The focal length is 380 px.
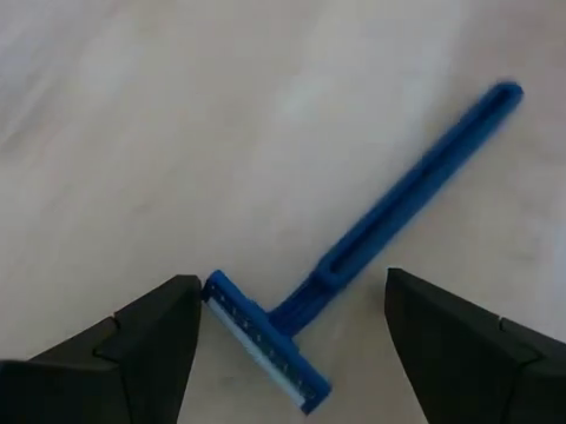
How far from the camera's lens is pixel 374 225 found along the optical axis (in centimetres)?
10.8

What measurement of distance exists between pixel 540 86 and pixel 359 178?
6.6 centimetres

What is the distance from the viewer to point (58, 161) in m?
0.100

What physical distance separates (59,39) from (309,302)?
0.102 meters

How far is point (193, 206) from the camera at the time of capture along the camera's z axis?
0.337 feet

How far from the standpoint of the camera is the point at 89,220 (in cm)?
9.8

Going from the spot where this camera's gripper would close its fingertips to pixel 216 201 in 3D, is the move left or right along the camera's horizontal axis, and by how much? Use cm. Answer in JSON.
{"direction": "left", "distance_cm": 2.0}

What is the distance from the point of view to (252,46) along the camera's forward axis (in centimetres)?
11.2

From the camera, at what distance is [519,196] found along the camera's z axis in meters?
0.116

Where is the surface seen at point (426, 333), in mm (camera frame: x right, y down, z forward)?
(31, 27, 86)

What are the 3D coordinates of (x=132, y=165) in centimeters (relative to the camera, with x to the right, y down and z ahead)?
(-4.1, -1.3, 10.2)

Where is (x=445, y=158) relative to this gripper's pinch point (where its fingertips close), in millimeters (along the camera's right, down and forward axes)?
(45, -36, 4)

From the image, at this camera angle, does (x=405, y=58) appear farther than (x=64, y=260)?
Yes

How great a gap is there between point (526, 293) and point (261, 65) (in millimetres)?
100

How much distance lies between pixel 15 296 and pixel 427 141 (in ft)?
0.396

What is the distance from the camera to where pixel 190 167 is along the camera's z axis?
0.342 feet

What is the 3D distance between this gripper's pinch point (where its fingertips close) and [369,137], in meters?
0.048

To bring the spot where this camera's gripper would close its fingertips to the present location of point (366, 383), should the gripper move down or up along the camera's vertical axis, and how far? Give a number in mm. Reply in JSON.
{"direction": "down", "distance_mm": 25}

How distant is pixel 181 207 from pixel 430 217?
7.0 centimetres

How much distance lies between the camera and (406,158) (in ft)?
0.371

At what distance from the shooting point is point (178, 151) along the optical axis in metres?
0.105

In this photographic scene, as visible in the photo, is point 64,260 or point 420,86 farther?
point 420,86

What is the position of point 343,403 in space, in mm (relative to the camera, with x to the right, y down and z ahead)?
(16, 50, 100)

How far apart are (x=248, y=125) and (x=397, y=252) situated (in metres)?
0.055
